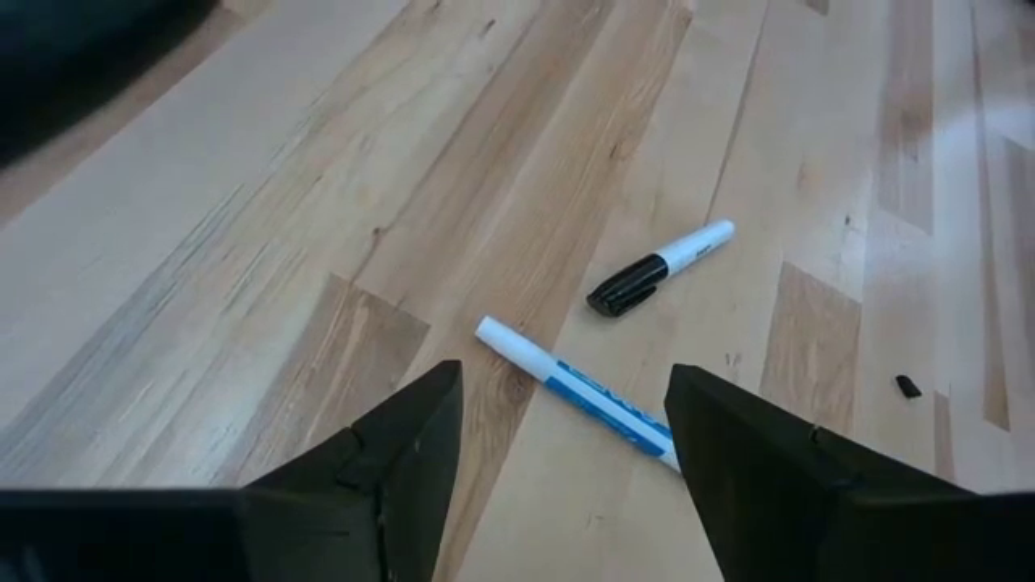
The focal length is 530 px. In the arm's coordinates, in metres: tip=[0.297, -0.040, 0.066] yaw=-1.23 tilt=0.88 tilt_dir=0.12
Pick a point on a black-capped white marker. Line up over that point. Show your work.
Black-capped white marker: pixel (631, 285)
Where the gripper would land: (492, 460)
Error right in the picture ≈ 0.052 m
Error up in the picture ≈ 0.069 m
Picture right, in the arm's axes = (cos(yaw), sin(yaw)) = (cos(-1.23), sin(-1.23)) = (0.334, -0.942)
Picture up, in the arm's axes = (-sin(yaw), cos(yaw)) = (0.942, 0.334)
Move = error right × picture right + error up × picture up = 0.052 × (0.334, -0.942) + 0.069 × (0.942, 0.334) = (0.082, -0.026) m
New position = tip + move = (0.297, -0.040) + (0.082, -0.026) = (0.379, -0.066) m
Distance to move = √(0.082² + (-0.026)²) = 0.086 m
Lined up before moving (within 0.02 m)? 0.086 ≥ 0.02, so no
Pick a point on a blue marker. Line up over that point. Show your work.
Blue marker: pixel (566, 380)
Where the gripper would land: (492, 460)
Error right in the picture ≈ 0.024 m
Error up in the picture ≈ 0.026 m
Picture right, in the arm's axes = (cos(yaw), sin(yaw)) = (cos(-1.23), sin(-1.23)) = (0.334, -0.942)
Picture up, in the arm's axes = (-sin(yaw), cos(yaw)) = (0.942, 0.334)
Move = error right × picture right + error up × picture up = 0.024 × (0.334, -0.942) + 0.026 × (0.942, 0.334) = (0.033, -0.014) m
New position = tip + move = (0.297, -0.040) + (0.033, -0.014) = (0.330, -0.054) m
Distance to move = √(0.033² + (-0.014)²) = 0.036 m
Lined up before moving (within 0.02 m)? 0.036 ≥ 0.02, so no
